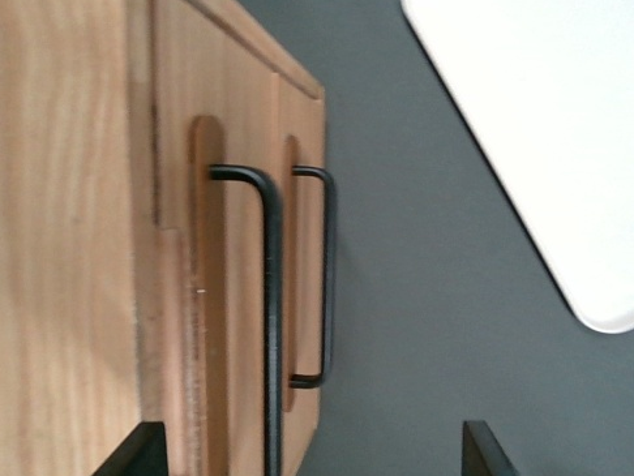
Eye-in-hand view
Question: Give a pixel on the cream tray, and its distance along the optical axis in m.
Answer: (595,114), 0.439 m

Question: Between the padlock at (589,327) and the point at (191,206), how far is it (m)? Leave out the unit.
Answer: No padlock in view

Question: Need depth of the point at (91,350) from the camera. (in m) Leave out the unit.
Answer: 0.189

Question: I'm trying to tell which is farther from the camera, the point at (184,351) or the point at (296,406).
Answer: point at (296,406)

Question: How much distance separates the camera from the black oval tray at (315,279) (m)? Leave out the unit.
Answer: No black oval tray in this image

